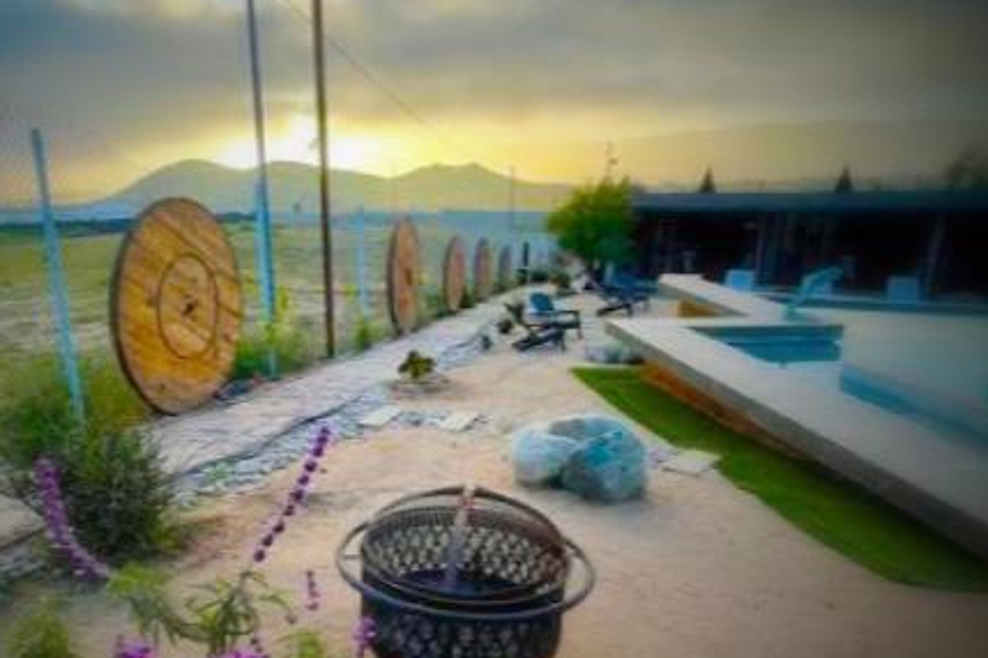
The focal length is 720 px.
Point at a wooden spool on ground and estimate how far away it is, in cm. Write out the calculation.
Location: (176, 304)
Opposite edges: (176, 199), (176, 410)
Span in pixels = 410 − 199 = 211 px
True span ≈ 135.9 cm
Depth = focal length × true span ÷ span in pixels = 720 × 135.9 ÷ 211 = 463.7 cm
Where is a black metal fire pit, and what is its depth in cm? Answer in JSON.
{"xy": [464, 597], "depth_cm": 234.2}
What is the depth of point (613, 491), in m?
4.028
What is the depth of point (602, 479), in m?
4.033
